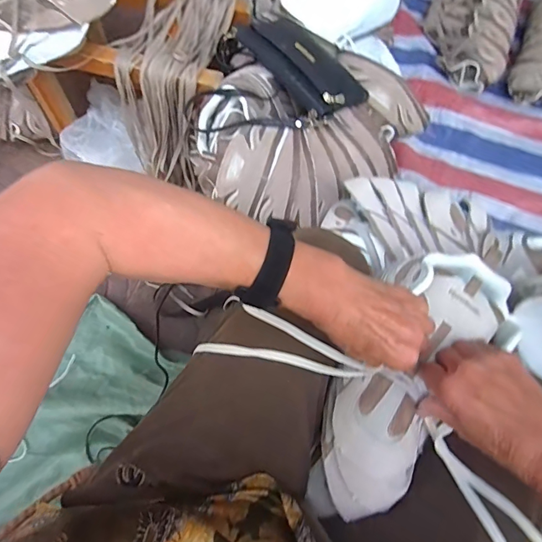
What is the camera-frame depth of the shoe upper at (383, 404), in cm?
42.6
